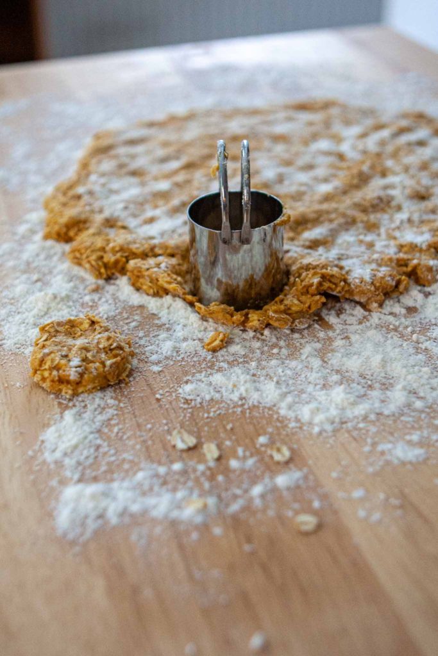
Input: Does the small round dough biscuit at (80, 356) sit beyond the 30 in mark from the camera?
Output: no
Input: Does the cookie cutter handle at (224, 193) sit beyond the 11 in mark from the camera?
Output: yes
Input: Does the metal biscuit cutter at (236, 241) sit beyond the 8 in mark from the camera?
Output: yes
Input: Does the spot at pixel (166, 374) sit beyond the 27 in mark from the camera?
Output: no
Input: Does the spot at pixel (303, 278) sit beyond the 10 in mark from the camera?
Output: yes
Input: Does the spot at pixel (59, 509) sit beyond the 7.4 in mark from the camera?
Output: yes
